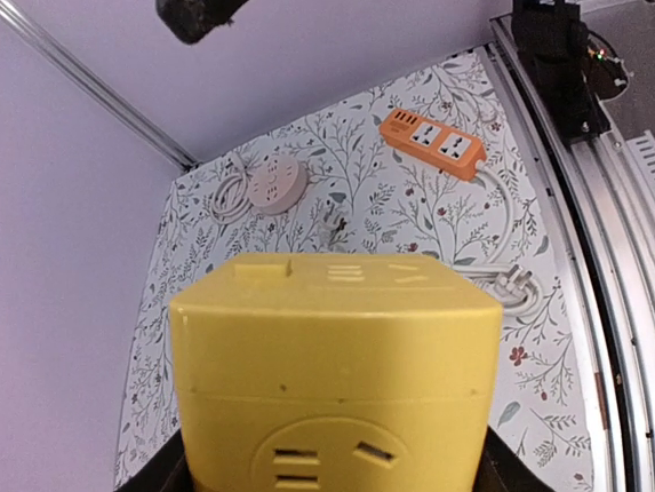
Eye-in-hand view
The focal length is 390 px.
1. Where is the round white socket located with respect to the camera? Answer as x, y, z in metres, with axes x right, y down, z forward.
(-0.093, -0.066, 0.610)
